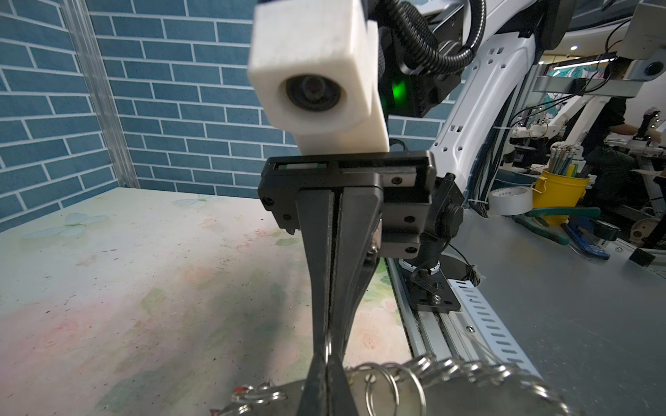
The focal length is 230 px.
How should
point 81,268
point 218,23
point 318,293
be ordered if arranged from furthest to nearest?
point 218,23 → point 81,268 → point 318,293

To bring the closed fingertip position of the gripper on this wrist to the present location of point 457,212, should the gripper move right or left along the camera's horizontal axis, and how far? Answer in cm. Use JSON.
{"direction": "right", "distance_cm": 17.8}

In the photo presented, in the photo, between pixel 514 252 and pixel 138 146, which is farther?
pixel 138 146

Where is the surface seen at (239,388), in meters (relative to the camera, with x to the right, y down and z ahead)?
(-0.083, 0.146, 0.229)

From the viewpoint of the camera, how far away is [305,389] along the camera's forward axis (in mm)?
74

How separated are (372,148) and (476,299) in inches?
13.63

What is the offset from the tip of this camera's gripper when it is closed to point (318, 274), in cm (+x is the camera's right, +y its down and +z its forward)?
(-0.1, -3.1, 1.0)

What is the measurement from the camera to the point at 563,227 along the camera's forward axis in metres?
0.586

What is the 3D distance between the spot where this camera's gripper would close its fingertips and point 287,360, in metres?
0.187

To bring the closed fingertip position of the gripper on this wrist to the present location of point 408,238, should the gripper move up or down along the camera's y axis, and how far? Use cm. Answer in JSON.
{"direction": "up", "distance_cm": 4.5}

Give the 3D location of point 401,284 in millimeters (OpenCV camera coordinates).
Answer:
(125, 86, 374)

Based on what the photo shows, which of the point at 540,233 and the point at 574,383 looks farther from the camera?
the point at 540,233

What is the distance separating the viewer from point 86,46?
55.3 centimetres

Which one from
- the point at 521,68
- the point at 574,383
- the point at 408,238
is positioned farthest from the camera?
the point at 521,68

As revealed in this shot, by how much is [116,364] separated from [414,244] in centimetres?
31.2

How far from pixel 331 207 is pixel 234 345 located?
0.230 m

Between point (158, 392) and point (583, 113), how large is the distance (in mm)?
1427

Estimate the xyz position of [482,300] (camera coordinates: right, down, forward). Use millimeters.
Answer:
(243, 104, 356)

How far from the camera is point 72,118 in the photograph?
0.554 meters

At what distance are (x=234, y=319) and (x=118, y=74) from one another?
686 millimetres

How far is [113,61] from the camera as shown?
0.580 m

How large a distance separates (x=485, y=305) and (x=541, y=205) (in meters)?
0.453

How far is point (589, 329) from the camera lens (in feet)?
1.041

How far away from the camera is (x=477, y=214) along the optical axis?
0.640m

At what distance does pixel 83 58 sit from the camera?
1.829 feet

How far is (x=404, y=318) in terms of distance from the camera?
320 mm

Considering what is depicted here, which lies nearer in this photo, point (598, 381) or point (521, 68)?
point (598, 381)
